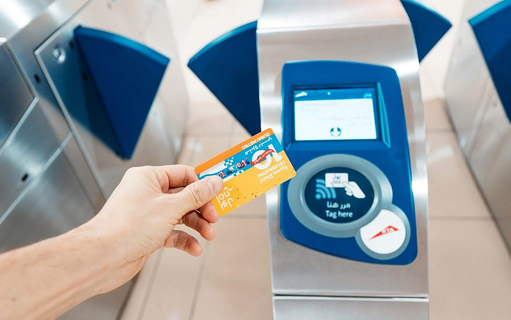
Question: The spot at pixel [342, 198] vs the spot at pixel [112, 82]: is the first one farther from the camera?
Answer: No

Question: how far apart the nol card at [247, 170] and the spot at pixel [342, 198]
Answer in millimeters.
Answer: Close to 107mm.

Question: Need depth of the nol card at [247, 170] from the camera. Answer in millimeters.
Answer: It's 621mm away.

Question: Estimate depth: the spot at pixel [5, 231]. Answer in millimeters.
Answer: Looks like 724mm.

